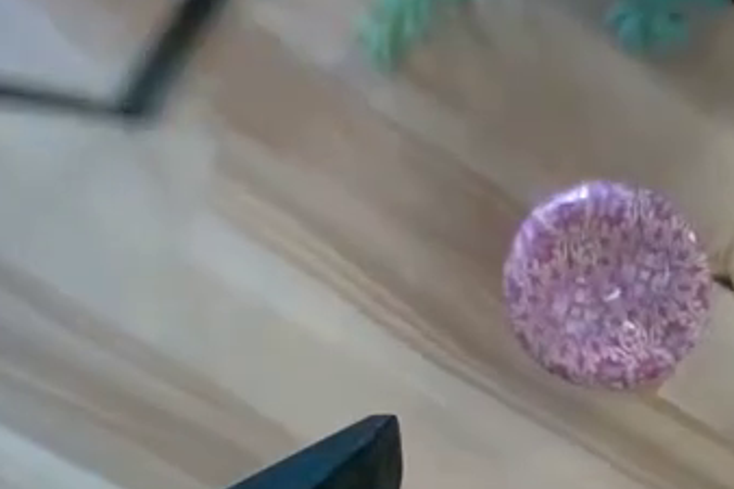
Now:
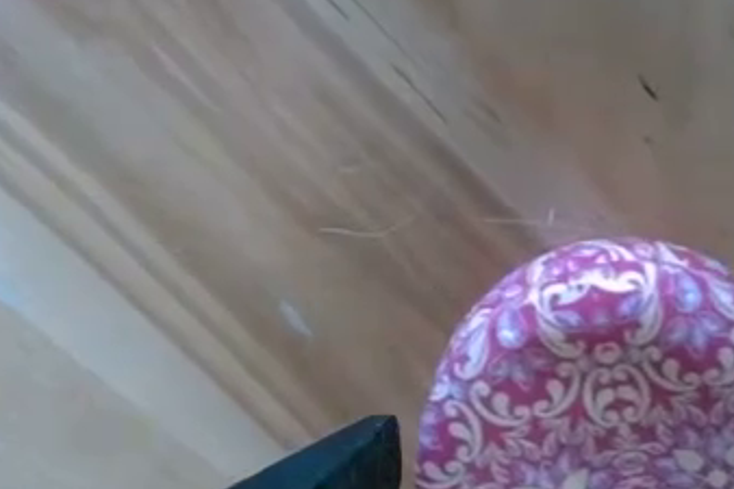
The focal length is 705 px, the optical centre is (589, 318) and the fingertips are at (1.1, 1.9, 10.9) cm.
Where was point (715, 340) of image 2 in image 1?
[620, 208]
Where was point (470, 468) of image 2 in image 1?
[529, 299]
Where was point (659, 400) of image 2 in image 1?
[604, 244]
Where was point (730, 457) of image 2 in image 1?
[646, 262]
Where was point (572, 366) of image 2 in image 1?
[561, 239]
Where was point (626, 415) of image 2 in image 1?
[593, 256]
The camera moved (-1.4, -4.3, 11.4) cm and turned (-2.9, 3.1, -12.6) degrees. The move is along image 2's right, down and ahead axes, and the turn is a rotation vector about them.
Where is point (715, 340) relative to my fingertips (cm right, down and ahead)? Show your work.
Match in image 1: (620, 208)
Lens distortion: small
Without the rotation = (620, 208) rotated by (2.9, -3.1, 12.6) degrees = (610, 177)
Parallax in y = 177 − 340 = -163 px
Pixels from centre = 177 − 318 = -141 px
Depth = (focal length × move down − pixels from centre × move ahead) / parallax = (705 × (-4.3) − (-141) × 11.4) / (-163) = (-3031.5 − (-1607.4)) / (-163) = -1424.1 / (-163) = 8.7 cm
Right of the camera = (x − centre x) × depth / focal length = (715 − 589) × 8.7 / 705 = 1.6 cm
Down from the camera = (y − centre y) × depth / focal length = (340 − 318) × 8.7 / 705 = 0.3 cm
Offset = (right, down, depth) − fingertips = (1.6, 0.3, 8.7) − (1.1, 1.9, 10.9) = (0.5, -1.6, -2.2) cm
Would the fingertips close on that exact spot? no
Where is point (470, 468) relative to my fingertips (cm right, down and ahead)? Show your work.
Match in image 1: (529, 299)
Lens distortion: small
Without the rotation = (529, 299) rotated by (2.9, -3.1, 12.6) degrees = (500, 246)
Parallax in y = 246 − 468 = -222 px
Pixels from centre = 246 − 318 = -72 px
Depth = (focal length × move down − pixels from centre × move ahead) / parallax = (705 × (-4.3) − (-72) × 11.4) / (-222) = (-3031.5 − (-820.8)) / (-222) = -2210.7 / (-222) = 10.0 cm
Right of the camera = (x − centre x) × depth / focal length = (470 − 589) × 10.0 / 705 = -1.7 cm
Down from the camera = (y − centre y) × depth / focal length = (468 − 318) × 10.0 / 705 = 2.1 cm
Offset = (right, down, depth) − fingertips = (-1.7, 2.1, 10.0) − (1.1, 1.9, 10.9) = (-2.8, 0.2, -0.9) cm
Would the fingertips close on that exact spot? maybe
